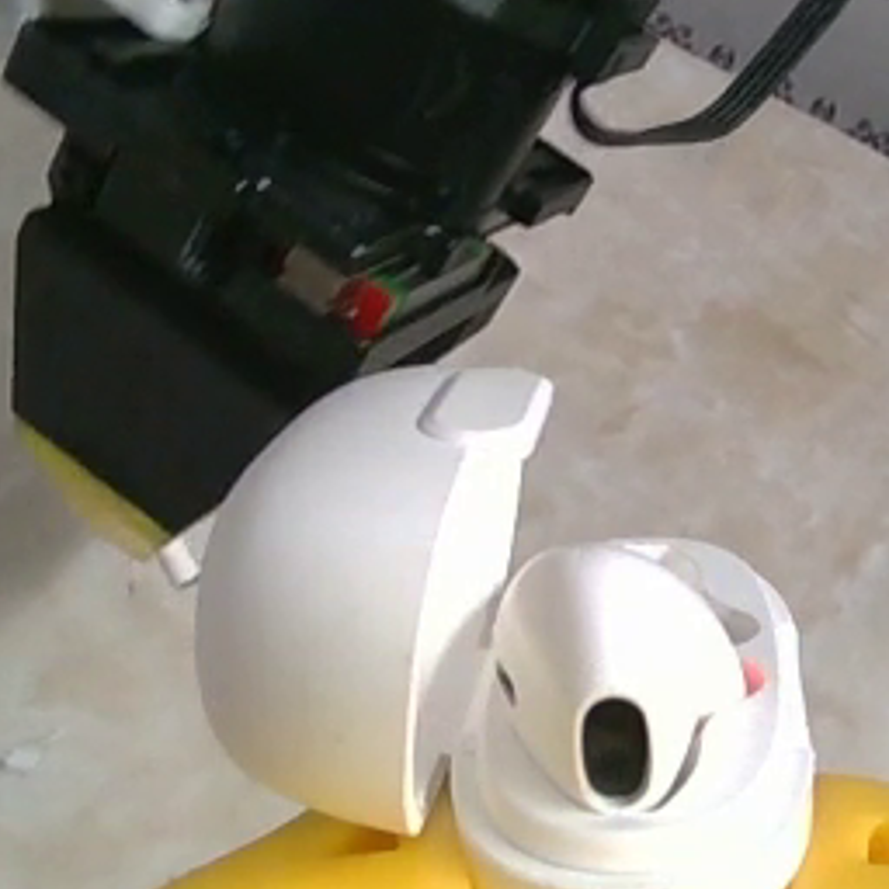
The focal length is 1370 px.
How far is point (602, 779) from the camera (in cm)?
7.2
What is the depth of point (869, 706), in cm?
40.5
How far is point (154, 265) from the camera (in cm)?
21.6
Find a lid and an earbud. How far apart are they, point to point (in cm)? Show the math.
Lid: pixel (362, 539), depth: about 7.2 cm
Earbud: pixel (612, 654), depth: about 7.3 cm
Gap in the image plane: about 1.4 cm
Depth gap = 7.3 - 7.2 = 0.1 cm
Total distance = sqrt(gap in the image plane^2 + depth gap^2) = sqrt(1.4^2 + 0.1^2) = 1.4 cm
